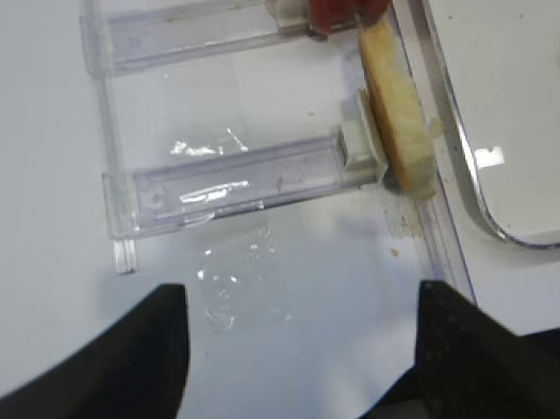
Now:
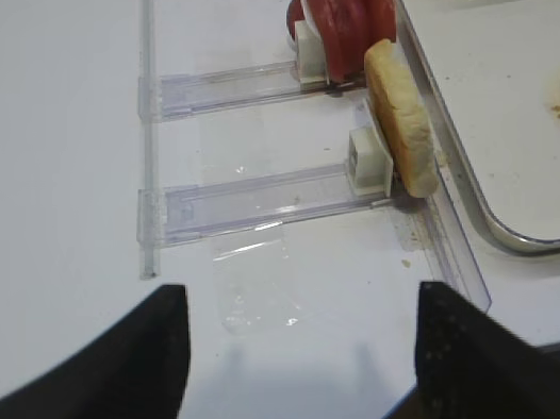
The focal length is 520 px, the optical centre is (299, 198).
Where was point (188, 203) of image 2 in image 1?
[160, 185]
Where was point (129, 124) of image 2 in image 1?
[79, 80]
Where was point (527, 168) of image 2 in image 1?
[528, 139]
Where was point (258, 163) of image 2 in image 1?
[234, 132]
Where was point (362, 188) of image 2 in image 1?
[351, 172]
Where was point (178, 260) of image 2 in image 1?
[156, 253]
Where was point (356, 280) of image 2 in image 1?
[343, 273]
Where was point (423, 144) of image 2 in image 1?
[423, 166]
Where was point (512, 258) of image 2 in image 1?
[501, 245]
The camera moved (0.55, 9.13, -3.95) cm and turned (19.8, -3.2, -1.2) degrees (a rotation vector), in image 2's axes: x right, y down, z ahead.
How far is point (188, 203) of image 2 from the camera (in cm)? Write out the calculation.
Match in image 1: (160, 185)
Lens distortion: small
Without the rotation = (160, 185) rotated by (-19.8, 3.2, 1.2) degrees = (183, 367)
Disparity in y = 367 − 203 = 164 px
Pixels from centre = 367 − 198 = 169 px
Depth = (focal length × move down − pixels from centre × move ahead) ÷ disparity = (520 × 9.13 − 169 × (-3.95)) ÷ 164 = (4747.6 − (-667.55)) ÷ 164 = 5415.15 ÷ 164 = 33.0 cm
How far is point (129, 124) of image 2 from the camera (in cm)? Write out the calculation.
Match in image 1: (79, 80)
Lens distortion: small
Without the rotation = (79, 80) rotated by (-19.8, 3.2, 1.2) degrees = (117, 258)
Disparity in y = 258 − 124 = 134 px
Pixels from centre = 258 − 198 = 60 px
Depth = (focal length × move down − pixels from centre × move ahead) ÷ disparity = (520 × 9.13 − 60 × (-3.95)) ÷ 134 = (4747.6 − (-237)) ÷ 134 = 4984.6 ÷ 134 = 37.2 cm
